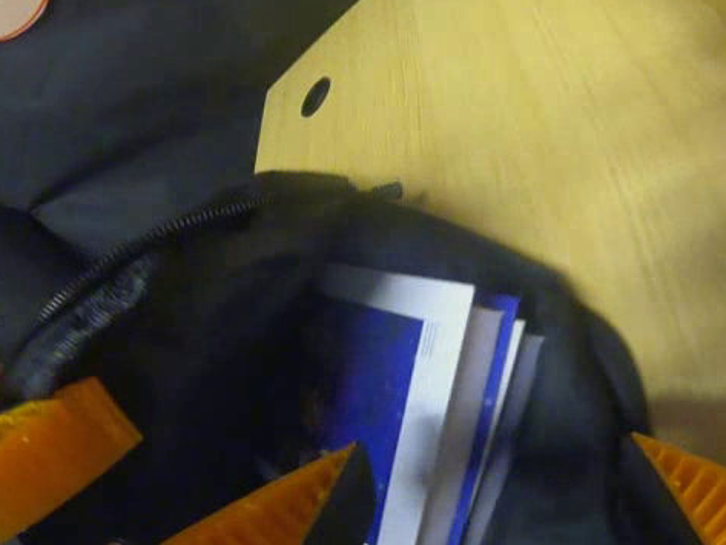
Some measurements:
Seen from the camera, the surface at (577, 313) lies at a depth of 20.3 cm.
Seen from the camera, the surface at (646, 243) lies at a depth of 20.1 cm.
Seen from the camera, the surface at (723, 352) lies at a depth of 16.2 cm.
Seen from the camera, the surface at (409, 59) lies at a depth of 39.4 cm.
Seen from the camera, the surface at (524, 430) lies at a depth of 19.2 cm.
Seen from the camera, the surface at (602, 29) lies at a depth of 24.0 cm.
